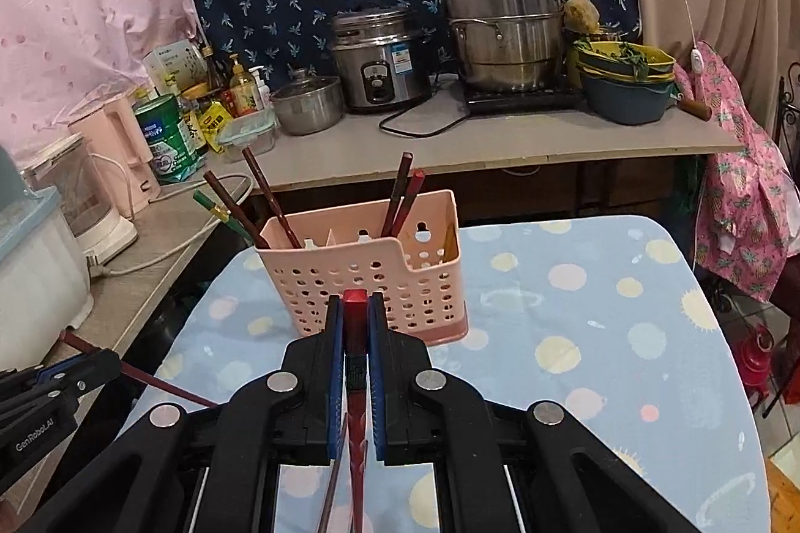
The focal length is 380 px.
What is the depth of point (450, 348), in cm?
36.6
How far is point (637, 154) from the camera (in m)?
0.545
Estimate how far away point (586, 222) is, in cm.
46.8
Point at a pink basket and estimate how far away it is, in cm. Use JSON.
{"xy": [420, 287], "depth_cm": 33.7}
